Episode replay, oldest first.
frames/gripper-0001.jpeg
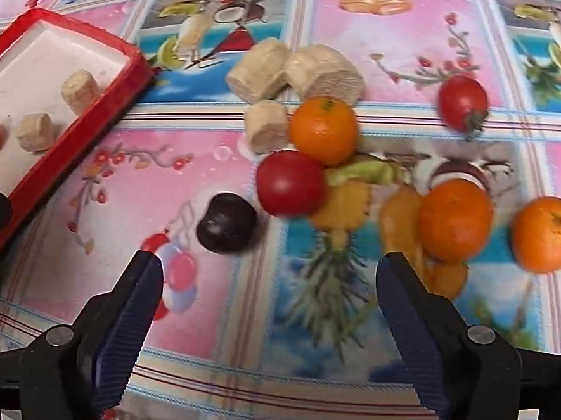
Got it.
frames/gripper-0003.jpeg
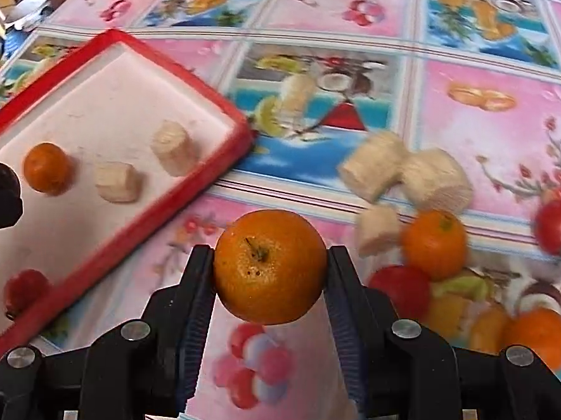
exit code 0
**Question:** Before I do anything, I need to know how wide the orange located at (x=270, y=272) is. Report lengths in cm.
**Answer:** 3.2

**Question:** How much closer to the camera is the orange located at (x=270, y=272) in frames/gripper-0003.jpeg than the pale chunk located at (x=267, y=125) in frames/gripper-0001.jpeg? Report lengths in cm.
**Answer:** 9.2

